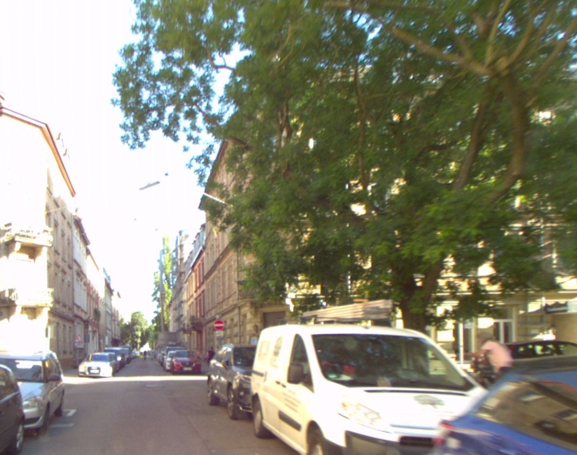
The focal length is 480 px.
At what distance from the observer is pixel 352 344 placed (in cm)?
624

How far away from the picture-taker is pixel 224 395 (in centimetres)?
1065

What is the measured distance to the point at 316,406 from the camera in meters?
5.23

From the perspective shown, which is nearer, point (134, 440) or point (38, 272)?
point (134, 440)

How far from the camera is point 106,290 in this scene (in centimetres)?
6961

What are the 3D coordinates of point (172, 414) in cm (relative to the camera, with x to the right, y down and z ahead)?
(-272, 447, 1112)

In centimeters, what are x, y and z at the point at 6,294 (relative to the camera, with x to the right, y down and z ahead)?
(-1467, 298, 2290)

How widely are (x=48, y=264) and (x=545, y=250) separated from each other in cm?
2462

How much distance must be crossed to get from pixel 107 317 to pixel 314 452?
69563 mm

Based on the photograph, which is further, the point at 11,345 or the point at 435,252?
the point at 11,345

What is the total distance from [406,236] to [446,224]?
1.41 m

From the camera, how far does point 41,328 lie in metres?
24.3

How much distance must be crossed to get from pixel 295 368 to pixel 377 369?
1156 millimetres

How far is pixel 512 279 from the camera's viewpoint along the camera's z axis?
12.6 metres

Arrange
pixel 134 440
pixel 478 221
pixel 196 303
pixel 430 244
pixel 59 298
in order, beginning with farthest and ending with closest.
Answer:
pixel 196 303 → pixel 59 298 → pixel 430 244 → pixel 478 221 → pixel 134 440

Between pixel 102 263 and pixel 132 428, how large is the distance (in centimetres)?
5976

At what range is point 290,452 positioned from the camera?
599cm

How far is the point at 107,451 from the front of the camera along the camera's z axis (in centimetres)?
695

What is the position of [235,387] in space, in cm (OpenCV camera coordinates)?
(-103, 320, 971)

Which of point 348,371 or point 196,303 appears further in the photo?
point 196,303

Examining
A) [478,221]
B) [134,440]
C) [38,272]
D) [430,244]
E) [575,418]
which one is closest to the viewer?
[575,418]

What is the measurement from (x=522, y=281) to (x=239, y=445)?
7.63 m

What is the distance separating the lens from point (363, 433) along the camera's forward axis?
4818 millimetres
